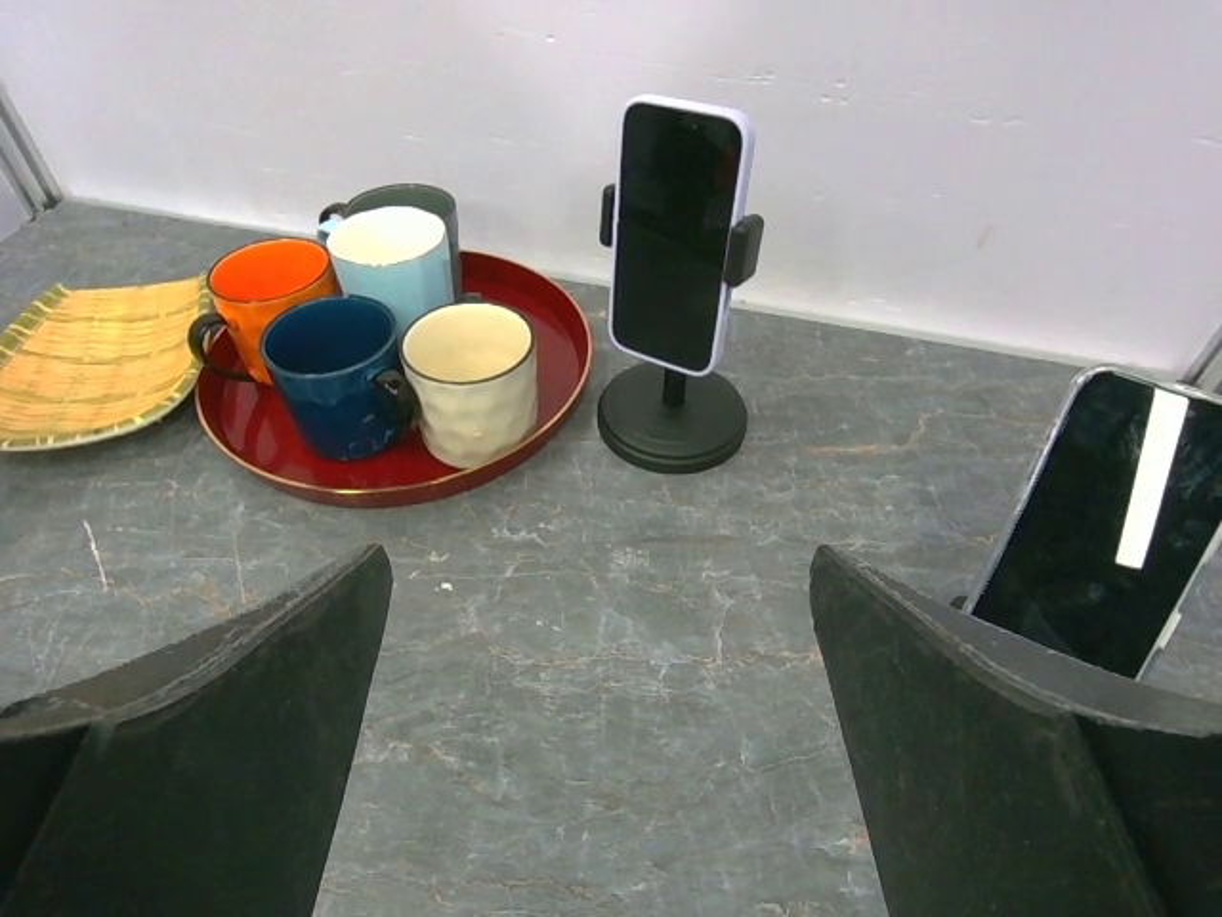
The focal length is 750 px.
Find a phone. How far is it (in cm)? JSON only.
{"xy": [684, 151], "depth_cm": 38.4}
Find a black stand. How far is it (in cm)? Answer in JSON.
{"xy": [669, 421], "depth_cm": 54.6}
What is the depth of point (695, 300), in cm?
42.7
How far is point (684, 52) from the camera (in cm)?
57.6
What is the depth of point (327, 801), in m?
0.12
